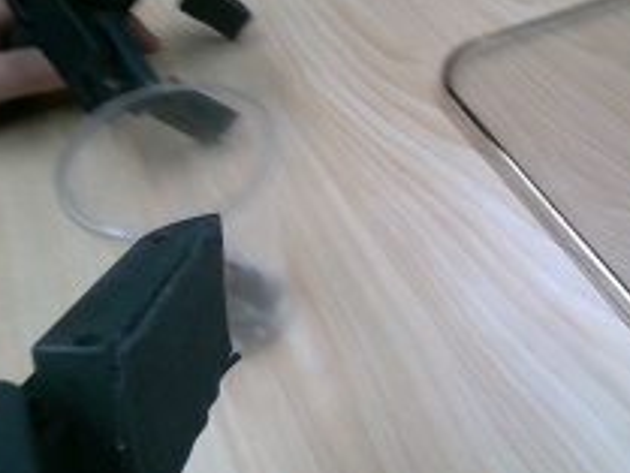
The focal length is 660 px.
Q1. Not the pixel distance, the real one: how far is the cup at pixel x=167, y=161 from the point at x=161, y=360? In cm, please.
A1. 27.9

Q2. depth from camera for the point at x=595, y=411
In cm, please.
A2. 23.5

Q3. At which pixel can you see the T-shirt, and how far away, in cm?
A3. Not visible.

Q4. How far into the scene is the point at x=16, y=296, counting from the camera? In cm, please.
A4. 30.7

